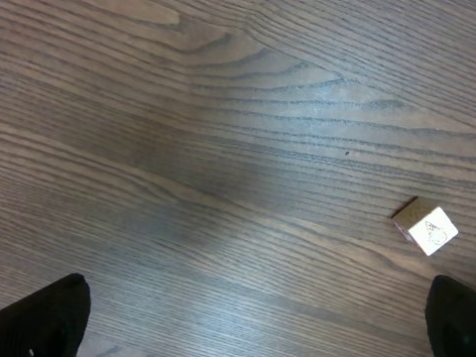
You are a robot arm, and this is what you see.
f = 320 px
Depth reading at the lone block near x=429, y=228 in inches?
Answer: 9.8 inches
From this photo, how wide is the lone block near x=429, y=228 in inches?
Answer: 1.4 inches
